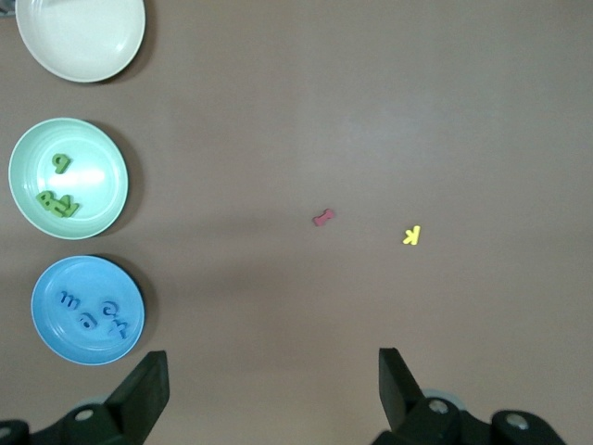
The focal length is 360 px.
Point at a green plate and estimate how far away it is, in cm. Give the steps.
Position in the image: (67, 164)
Edges: (68, 118), (68, 238)
Apparent size = 238 - 118 = 120 px
Actual size ≈ 19.8 cm
Distance from the camera = focal length × actual size / apparent size = 360 × 19.8 / 120 = 59.4 cm
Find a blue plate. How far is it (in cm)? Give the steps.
Position in the image: (87, 306)
Edges: (31, 310), (144, 310)
Apparent size = 144 - 31 = 113 px
Actual size ≈ 19.3 cm
Distance from the camera = focal length × actual size / apparent size = 360 × 19.3 / 113 = 61.5 cm
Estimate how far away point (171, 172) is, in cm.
60.3
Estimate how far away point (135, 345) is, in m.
0.64
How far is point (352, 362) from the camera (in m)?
0.63
